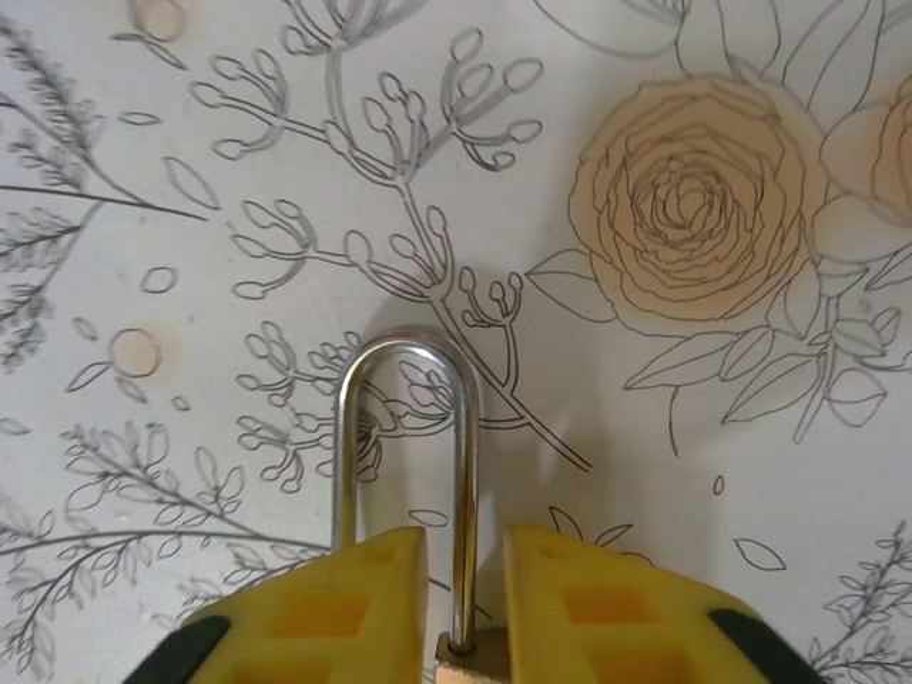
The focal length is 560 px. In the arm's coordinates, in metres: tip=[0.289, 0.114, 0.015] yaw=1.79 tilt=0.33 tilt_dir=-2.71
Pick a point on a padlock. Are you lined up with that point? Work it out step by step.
Padlock: pixel (473, 654)
Where the gripper would land: (468, 541)
Error right in the image ≈ 0.001 m
Error up in the image ≈ -0.020 m
Image right, in the arm's axes = (cos(yaw), sin(yaw)) = (cos(1.79), sin(1.79)) = (-0.217, 0.976)
Image up, in the arm's axes = (-sin(yaw), cos(yaw)) = (-0.976, -0.217)
Move = error right × image right + error up × image up = 0.001 × (-0.217, 0.976) + (-0.020) × (-0.976, -0.217) = (0.019, 0.005) m
Target = tip + move = (0.289, 0.114) + (0.019, 0.005) = (0.308, 0.119) m
Distance to move = √(0.019² + 0.005²) = 0.01965 m
Lined up (within 0.02 m)? 0.01965 < 0.02, so yes
